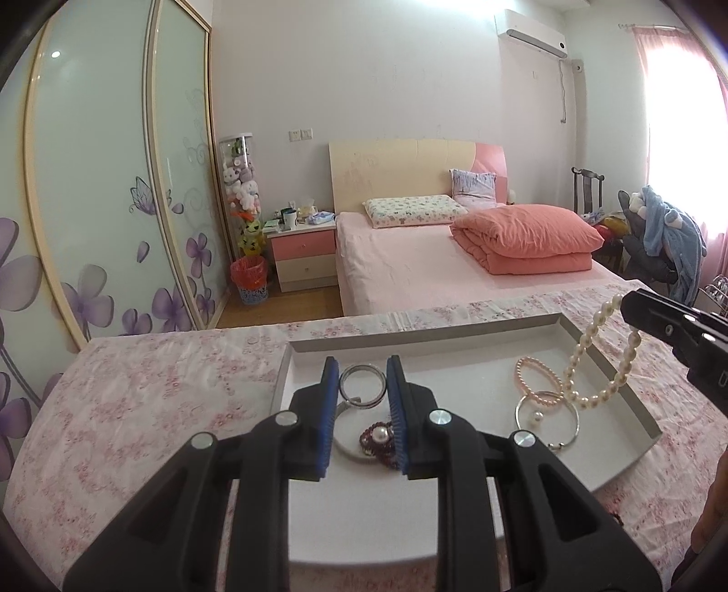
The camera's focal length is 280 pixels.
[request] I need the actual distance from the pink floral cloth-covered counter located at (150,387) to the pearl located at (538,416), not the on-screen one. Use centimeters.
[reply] About 41.6 centimetres, straight-line.
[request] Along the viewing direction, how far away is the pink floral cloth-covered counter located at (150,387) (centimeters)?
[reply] Estimated at 25.1 centimetres.
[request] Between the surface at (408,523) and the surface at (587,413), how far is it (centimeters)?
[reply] Close to 19.7 centimetres.
